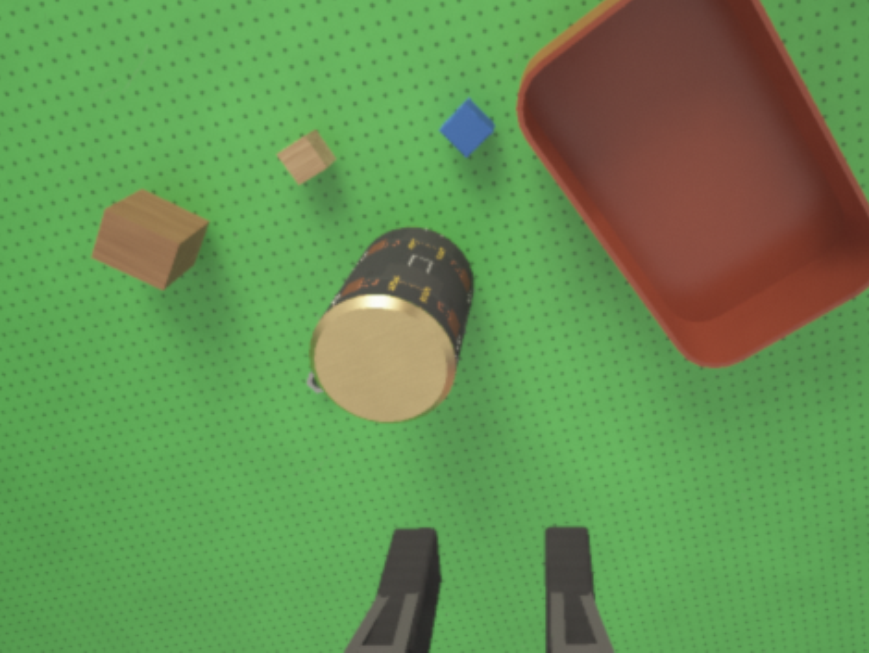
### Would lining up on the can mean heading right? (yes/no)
No.

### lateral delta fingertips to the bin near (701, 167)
Around 10.3 centimeters to the right.

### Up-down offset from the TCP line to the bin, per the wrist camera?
You need 0.4 centimeters up.

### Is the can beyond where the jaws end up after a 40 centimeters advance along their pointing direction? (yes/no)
No.

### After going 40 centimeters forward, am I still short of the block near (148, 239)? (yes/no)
No.

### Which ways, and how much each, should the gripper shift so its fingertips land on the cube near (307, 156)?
12.1 centimeters to the left, 1.3 centimeters up and 29.8 centimeters forward to reach the cube near (307, 156).

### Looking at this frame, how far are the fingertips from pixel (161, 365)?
Approximately 43.1 centimeters.

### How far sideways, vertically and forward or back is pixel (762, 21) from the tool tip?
Pixel (762, 21) is 11.2 centimeters to the right, 8.4 centimeters up and 25.7 centimeters forward.

